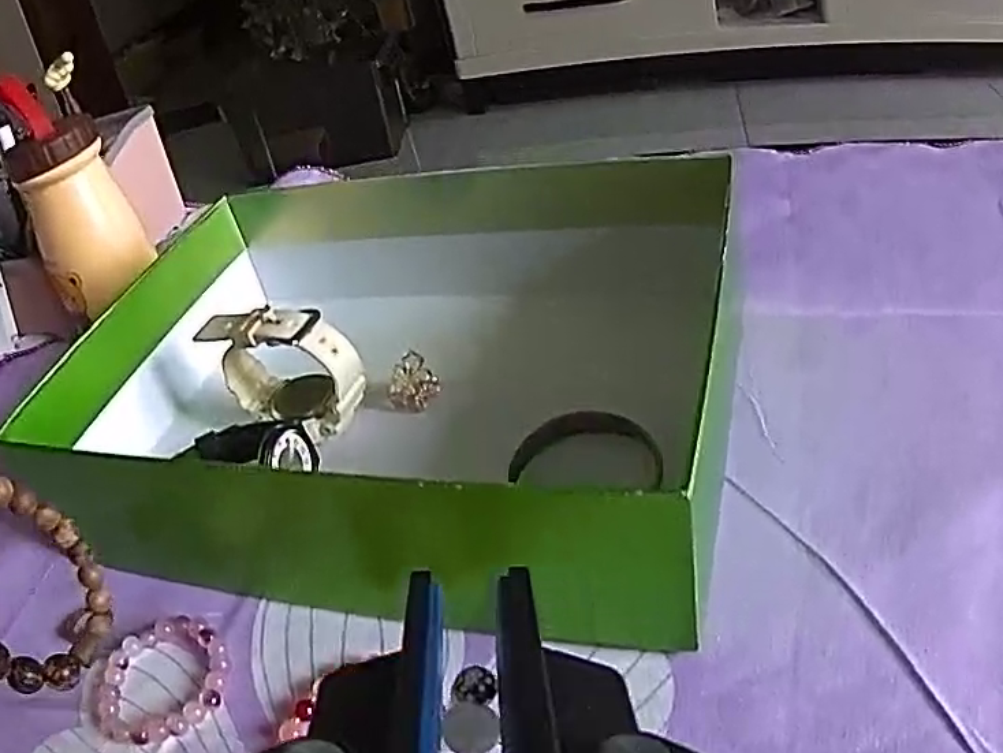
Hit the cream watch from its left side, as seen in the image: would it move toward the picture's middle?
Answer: yes
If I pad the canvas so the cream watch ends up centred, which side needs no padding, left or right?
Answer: right
